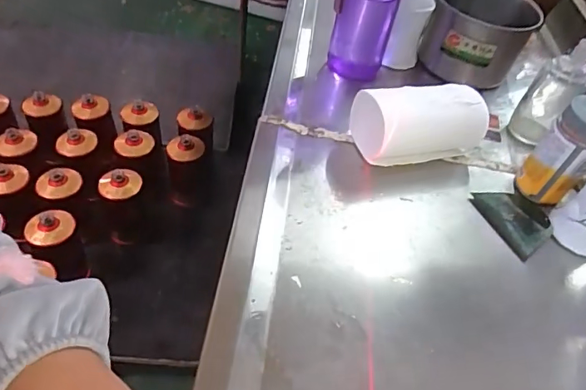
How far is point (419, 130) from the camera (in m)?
0.482
